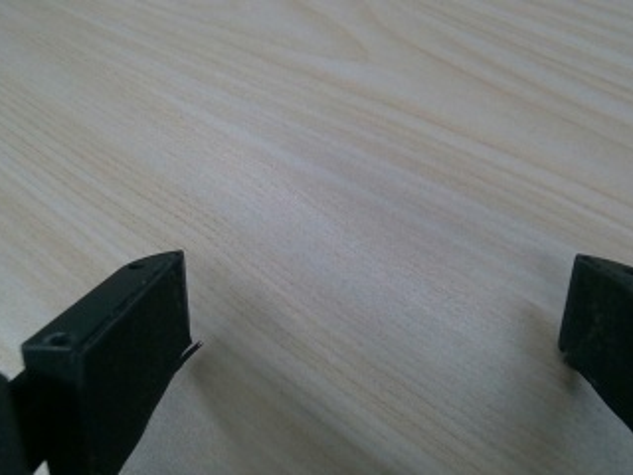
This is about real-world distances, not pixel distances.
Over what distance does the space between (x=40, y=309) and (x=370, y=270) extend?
85 millimetres

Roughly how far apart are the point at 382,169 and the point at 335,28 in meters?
0.062

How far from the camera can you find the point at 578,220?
11.3cm

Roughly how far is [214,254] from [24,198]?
0.200 ft

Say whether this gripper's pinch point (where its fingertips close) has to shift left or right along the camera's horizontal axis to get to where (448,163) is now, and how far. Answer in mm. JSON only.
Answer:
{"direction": "right", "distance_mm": 25}

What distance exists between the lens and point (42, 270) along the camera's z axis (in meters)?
0.116

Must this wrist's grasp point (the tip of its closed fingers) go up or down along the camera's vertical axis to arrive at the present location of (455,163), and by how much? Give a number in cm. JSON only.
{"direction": "up", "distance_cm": 3.0}

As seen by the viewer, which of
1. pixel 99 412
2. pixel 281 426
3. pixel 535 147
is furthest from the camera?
pixel 535 147

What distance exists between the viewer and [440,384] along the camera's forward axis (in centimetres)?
9.7

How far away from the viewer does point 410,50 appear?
145 millimetres

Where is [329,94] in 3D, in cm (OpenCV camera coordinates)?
(0.4, -4.6, 13.8)

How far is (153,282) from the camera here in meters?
0.076

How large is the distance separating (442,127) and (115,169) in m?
0.099

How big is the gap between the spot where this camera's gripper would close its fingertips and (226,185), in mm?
47

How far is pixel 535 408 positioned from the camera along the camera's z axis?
0.093 m

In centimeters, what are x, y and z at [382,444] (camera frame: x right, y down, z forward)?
(1.4, 4.5, 9.2)

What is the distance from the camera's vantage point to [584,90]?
0.435 ft

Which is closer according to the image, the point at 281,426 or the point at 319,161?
the point at 281,426

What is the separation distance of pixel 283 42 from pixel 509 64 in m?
0.077

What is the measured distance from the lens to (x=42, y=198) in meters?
0.126

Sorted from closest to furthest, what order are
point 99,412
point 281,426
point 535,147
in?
1. point 99,412
2. point 281,426
3. point 535,147

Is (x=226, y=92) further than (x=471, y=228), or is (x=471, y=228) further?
(x=226, y=92)

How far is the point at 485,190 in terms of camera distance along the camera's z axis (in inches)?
4.66

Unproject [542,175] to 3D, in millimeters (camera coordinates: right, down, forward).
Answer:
(64, -18, 120)

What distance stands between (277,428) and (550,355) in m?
0.065

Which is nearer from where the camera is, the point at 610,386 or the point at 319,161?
the point at 610,386

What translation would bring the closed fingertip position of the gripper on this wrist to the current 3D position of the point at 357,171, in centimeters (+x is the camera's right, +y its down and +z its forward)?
(-0.1, -2.8, 1.2)
